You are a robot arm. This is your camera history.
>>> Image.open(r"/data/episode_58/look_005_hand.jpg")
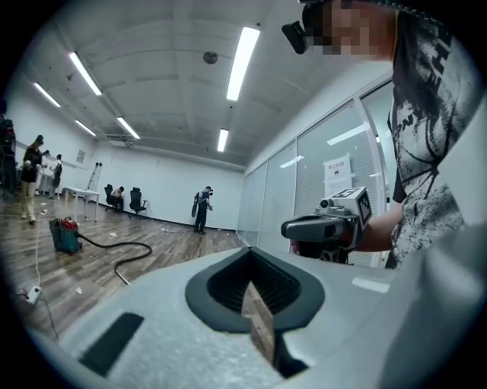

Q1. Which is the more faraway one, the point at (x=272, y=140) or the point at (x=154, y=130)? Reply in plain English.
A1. I think the point at (x=154, y=130).

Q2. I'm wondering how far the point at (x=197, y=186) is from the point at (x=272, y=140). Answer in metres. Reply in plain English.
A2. I'd say 3.33 metres.

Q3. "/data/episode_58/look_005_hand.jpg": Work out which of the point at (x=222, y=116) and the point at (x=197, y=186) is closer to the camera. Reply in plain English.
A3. The nearer one is the point at (x=222, y=116).

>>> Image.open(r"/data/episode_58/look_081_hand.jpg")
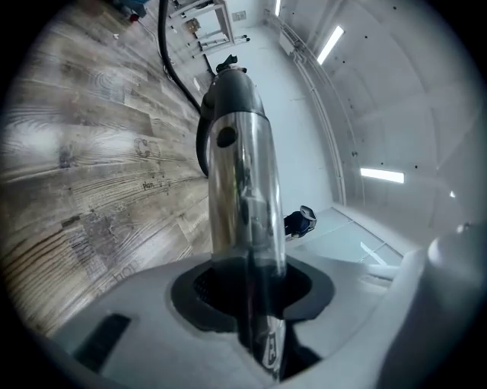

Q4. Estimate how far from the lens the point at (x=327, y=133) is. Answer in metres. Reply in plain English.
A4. I'd estimate 2.79 metres.

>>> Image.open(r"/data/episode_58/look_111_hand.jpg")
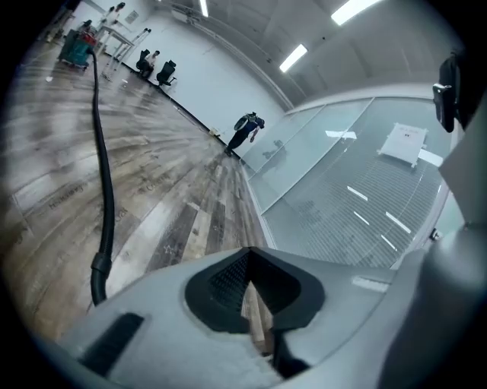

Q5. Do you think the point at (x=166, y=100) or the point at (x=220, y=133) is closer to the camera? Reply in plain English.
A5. The point at (x=166, y=100), it seems.

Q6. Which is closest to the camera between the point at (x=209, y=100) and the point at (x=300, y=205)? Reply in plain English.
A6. The point at (x=300, y=205) is closer.

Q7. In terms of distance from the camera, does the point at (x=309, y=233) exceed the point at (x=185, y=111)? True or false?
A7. False.

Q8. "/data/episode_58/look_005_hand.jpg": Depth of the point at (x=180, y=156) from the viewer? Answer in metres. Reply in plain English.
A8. Somewhere near 4.09 metres.

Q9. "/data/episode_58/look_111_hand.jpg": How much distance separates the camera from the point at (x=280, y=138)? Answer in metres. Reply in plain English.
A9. Depth: 2.50 metres.

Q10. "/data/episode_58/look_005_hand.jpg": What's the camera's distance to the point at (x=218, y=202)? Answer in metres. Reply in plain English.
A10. I'd estimate 4.62 metres.

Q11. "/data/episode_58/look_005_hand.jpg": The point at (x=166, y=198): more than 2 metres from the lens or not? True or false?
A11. True.

